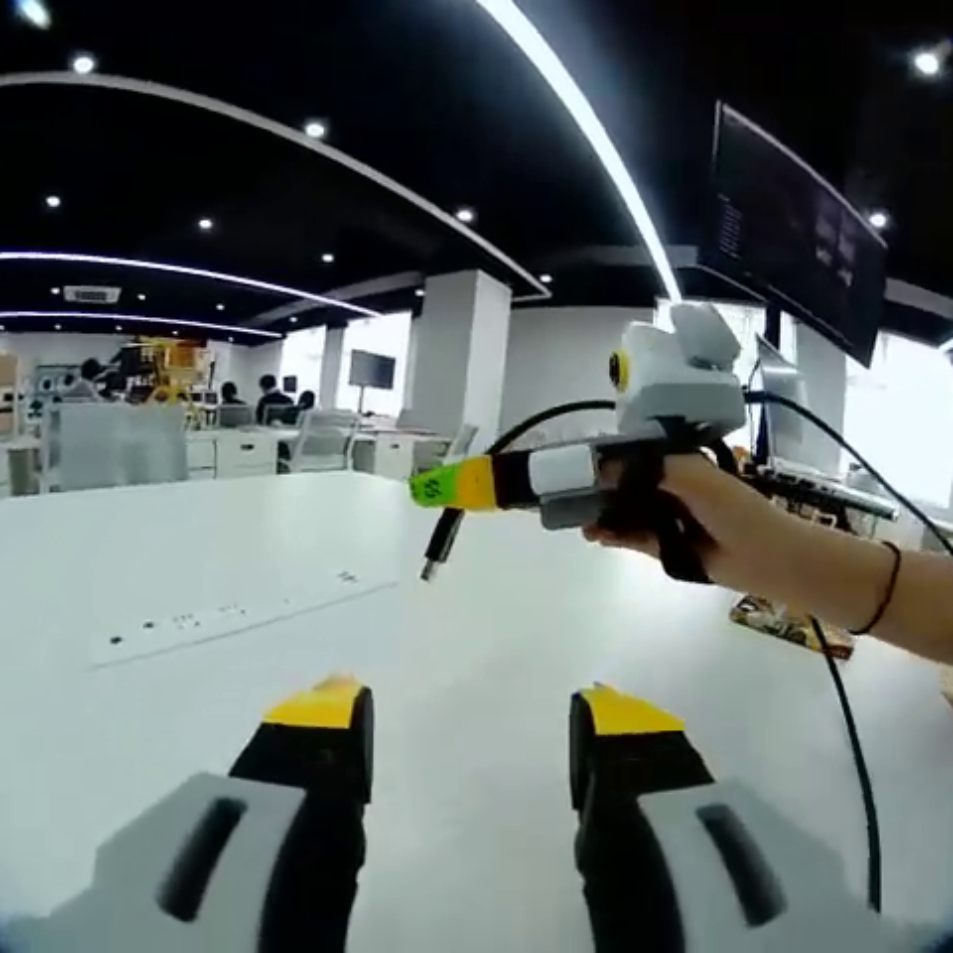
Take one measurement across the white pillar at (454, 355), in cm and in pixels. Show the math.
Actual size ≈ 98.8 cm
Edge pixels: (415, 351), (506, 361)
Size in pixels = sqrt((506 - 415)^2 + (361 - 351)^2) = 92 px
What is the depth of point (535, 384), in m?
5.118
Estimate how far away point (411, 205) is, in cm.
302.1
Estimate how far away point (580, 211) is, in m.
2.864
